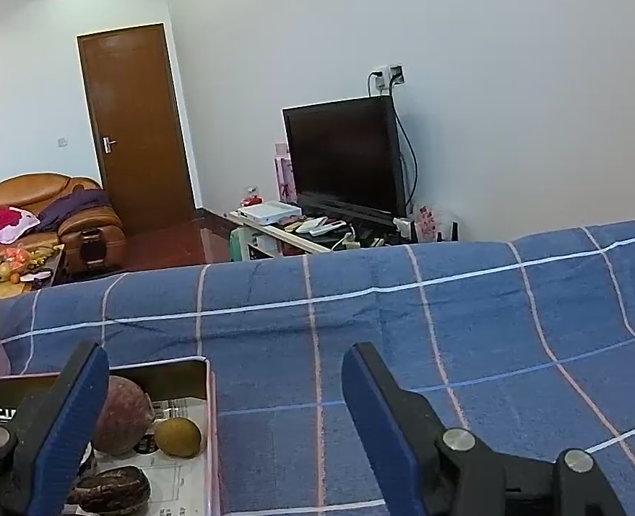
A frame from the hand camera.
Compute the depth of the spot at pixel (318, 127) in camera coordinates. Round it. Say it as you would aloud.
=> six feet
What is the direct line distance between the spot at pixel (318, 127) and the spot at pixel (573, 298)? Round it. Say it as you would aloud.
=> six feet
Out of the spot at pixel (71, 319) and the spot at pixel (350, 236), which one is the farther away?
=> the spot at pixel (350, 236)
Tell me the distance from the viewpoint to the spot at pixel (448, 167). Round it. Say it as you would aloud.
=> five feet
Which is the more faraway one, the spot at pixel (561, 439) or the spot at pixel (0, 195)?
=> the spot at pixel (0, 195)
